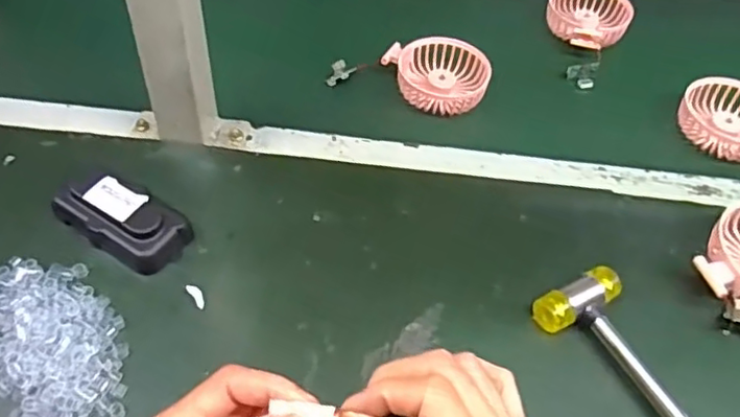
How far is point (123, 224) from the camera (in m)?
0.46
